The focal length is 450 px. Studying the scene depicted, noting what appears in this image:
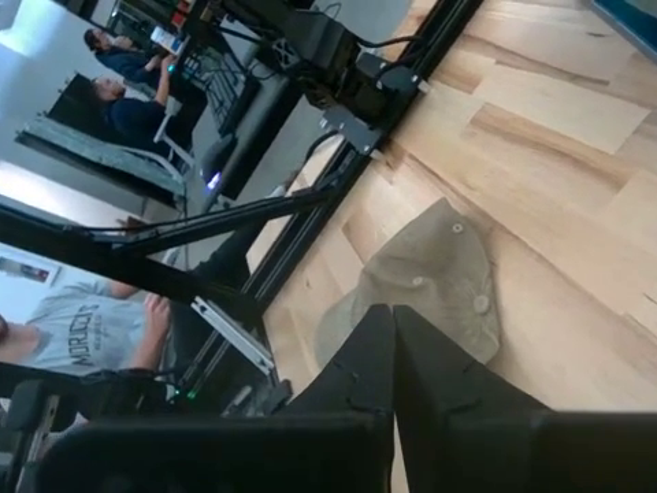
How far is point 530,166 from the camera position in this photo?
0.40 meters

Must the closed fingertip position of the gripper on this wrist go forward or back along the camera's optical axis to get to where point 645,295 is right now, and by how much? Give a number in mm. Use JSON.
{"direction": "forward", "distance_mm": 171}

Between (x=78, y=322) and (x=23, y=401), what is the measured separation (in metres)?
0.98

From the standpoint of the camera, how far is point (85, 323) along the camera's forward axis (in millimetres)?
1492

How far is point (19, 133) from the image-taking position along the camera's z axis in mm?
4426

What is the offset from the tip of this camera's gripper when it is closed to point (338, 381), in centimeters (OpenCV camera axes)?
(-1.4, 0.1, -4.2)

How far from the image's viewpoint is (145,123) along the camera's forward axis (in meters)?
3.32

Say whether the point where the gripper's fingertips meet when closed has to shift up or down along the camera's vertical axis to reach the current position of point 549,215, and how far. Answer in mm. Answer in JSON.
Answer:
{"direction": "up", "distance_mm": 45}

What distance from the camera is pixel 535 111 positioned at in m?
0.42

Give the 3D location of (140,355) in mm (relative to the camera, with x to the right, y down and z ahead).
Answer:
(-577, 335, 1383)

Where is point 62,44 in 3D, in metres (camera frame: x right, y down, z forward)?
(-2.489, -1.894, 4.249)

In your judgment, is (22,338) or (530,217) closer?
(530,217)

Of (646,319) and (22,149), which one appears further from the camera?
(22,149)

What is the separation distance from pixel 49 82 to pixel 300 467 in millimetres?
5307

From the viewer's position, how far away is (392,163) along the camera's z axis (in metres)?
0.58

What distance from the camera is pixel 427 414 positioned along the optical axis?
7.1 cm

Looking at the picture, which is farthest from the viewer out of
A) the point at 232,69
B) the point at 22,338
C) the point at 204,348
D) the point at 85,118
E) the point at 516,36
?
the point at 85,118

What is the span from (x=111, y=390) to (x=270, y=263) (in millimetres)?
319

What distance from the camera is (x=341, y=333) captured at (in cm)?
45.5

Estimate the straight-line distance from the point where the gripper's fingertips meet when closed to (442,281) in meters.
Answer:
0.30

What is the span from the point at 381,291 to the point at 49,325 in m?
1.42

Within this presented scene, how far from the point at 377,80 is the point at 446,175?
0.21m

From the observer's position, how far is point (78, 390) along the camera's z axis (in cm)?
67.9

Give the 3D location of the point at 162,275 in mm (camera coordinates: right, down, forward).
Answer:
(-232, 41, 632)

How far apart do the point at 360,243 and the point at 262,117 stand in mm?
492

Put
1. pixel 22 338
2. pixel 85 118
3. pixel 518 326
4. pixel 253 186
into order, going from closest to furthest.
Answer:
1. pixel 518 326
2. pixel 253 186
3. pixel 22 338
4. pixel 85 118

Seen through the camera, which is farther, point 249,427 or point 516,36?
point 516,36
